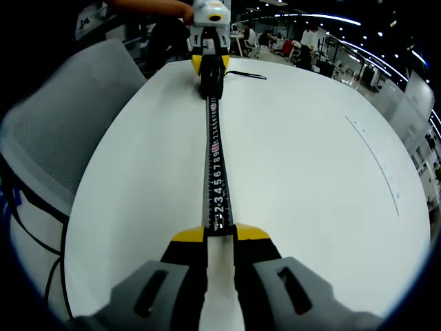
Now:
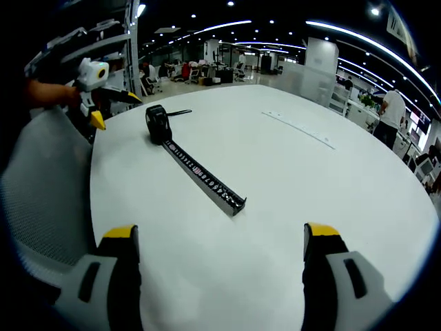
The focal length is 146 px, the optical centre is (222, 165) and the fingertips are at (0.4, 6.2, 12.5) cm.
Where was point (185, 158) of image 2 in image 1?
[215, 126]
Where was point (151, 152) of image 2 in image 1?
[191, 105]
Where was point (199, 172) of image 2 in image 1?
[216, 151]
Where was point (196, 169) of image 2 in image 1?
[216, 145]
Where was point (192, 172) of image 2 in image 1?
[210, 146]
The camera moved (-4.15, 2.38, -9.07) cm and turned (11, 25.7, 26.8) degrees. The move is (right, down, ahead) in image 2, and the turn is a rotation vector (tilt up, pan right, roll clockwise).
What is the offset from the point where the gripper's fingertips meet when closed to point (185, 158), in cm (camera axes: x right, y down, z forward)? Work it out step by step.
Same point in image 1: (215, 126)
Lens distortion: small
With the camera's turn undone = (215, 126) rotated by (-11, -25.7, -26.8) degrees = (133, 175)
Disparity in x = 133 - 185 = -52 px
Pixels from centre = 133 - 222 = -89 px
Depth = (focal length · move right - pixels from centre · move ahead) / disparity = (146 · (-4.15) - (-89) · (-9.07)) / (-52) = (-605.9 - 807.23) / (-52) = -1413.13 / (-52) = 27.2 cm
Right of the camera ≈ -7.2 cm
Down from the camera ≈ -1.3 cm
From the fingertips = (right, down, depth) - fingertips = (-7.2, -1.3, 27.2) - (0.4, 6.2, 12.5) = (-7.6, -7.5, 14.7) cm
Would the fingertips close on that exact spot? no
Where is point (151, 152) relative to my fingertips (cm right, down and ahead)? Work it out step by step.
Same point in image 1: (191, 105)
Lens distortion: small
With the camera's turn undone = (191, 105) rotated by (-11, -25.7, -26.8) degrees = (91, 165)
Disparity in x = 91 - 151 = -60 px
Pixels from centre = 91 - 222 = -131 px
Depth = (focal length · move right - pixels from centre · move ahead) / disparity = (146 · (-4.15) - (-131) · (-9.07)) / (-60) = (-605.9 - 1188.17) / (-60) = -1794.07 / (-60) = 29.9 cm
Right of the camera ≈ -16.0 cm
Down from the camera ≈ -2.9 cm
From the fingertips = (right, down, depth) - fingertips = (-16.0, -2.9, 29.9) - (0.4, 6.2, 12.5) = (-16.4, -9.1, 17.4) cm
Would the fingertips close on that exact spot? no
